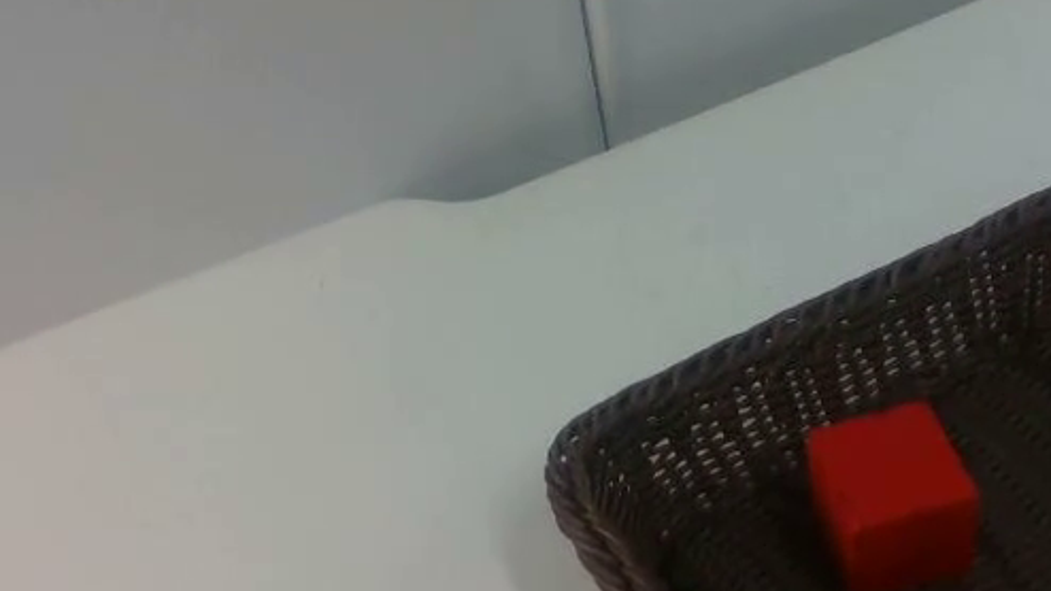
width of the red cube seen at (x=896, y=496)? 0.055 m.
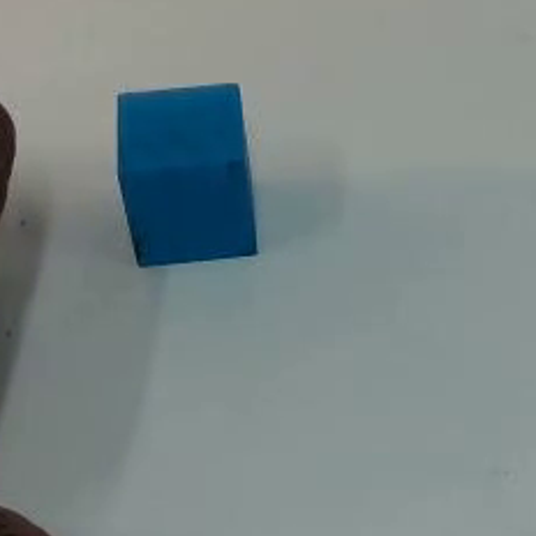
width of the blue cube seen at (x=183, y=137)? 0.048 m.
